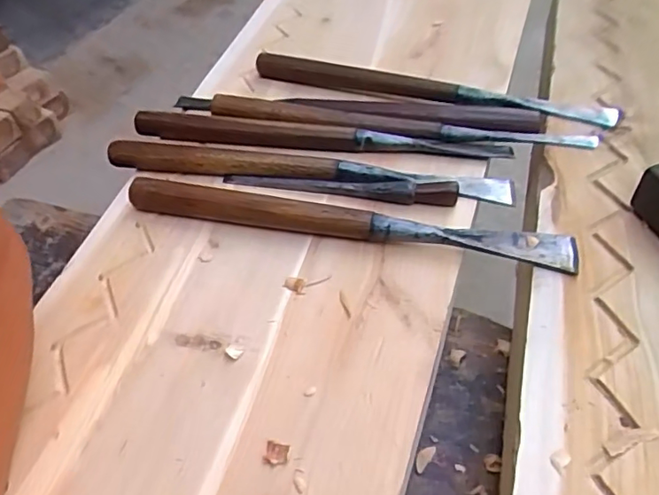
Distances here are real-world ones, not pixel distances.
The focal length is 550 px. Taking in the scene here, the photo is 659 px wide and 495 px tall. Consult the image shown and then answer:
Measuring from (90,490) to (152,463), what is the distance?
2.5cm

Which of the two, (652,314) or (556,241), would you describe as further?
(556,241)

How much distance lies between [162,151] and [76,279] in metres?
0.098

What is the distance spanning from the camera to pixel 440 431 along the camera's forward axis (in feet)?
0.973

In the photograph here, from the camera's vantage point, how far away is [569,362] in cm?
24.6

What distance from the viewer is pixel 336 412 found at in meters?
0.240

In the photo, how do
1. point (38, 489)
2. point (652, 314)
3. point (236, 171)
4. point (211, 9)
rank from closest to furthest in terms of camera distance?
point (38, 489) → point (652, 314) → point (236, 171) → point (211, 9)

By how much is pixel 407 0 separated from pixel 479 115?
24.3cm

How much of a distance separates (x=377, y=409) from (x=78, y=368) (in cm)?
14.4

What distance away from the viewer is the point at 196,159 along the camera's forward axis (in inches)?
13.58

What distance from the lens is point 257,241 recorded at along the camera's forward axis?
1.039ft

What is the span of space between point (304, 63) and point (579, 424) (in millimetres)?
319

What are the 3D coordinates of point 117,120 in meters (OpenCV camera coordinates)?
(-0.619, -0.371, 1.609)

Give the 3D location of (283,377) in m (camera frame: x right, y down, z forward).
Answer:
(-0.021, 0.060, 0.253)

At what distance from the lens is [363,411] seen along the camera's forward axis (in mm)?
239

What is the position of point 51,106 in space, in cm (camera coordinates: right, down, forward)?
(-71.4, -36.1, 141.7)

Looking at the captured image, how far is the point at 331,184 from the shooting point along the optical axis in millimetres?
337

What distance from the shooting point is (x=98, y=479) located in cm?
22.6

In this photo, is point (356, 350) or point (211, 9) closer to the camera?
point (356, 350)

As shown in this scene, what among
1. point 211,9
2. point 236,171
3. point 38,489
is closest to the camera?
point 38,489

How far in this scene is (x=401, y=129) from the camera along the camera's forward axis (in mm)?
365

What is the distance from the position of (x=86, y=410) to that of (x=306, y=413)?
0.099 m
